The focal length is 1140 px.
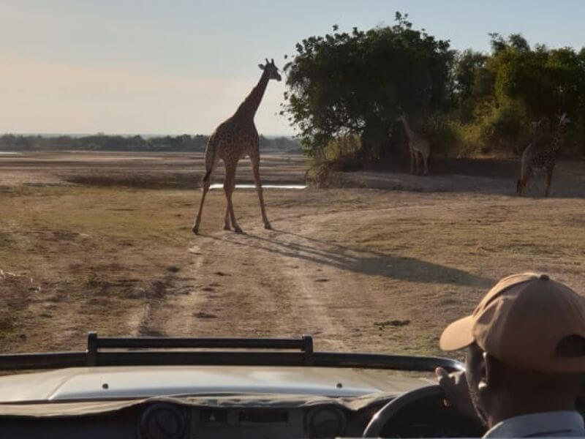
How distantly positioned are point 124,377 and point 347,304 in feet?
22.8

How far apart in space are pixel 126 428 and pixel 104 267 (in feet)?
31.5

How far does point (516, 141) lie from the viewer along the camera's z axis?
114ft

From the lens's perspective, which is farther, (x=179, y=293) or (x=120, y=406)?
(x=179, y=293)

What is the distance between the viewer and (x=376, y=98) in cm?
3081

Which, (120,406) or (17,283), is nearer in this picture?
(120,406)

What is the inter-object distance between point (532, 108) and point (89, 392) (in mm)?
31832

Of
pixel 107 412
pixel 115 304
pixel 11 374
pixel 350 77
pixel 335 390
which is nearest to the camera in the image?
pixel 107 412

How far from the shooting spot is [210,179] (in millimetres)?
17859

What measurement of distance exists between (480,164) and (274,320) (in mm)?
24362

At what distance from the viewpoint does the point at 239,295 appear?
1055cm

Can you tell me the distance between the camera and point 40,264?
40.0 feet

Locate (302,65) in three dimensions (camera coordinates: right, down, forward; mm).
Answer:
(270, -4205, 31156)

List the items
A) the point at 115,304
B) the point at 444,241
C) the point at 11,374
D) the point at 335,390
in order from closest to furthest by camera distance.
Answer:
the point at 335,390 → the point at 11,374 → the point at 115,304 → the point at 444,241

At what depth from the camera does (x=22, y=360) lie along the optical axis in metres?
3.63

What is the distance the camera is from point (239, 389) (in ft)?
10.6

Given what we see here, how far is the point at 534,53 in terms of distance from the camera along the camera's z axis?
36.1 metres

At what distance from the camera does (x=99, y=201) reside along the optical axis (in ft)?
74.4

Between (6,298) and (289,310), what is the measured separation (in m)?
2.49

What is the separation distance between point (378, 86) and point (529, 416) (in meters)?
28.8

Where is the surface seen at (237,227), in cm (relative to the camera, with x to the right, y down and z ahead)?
(-81, 12, 1673)

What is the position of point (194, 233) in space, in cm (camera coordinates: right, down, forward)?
(-142, 20, 1648)

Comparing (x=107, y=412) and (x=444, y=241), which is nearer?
(x=107, y=412)
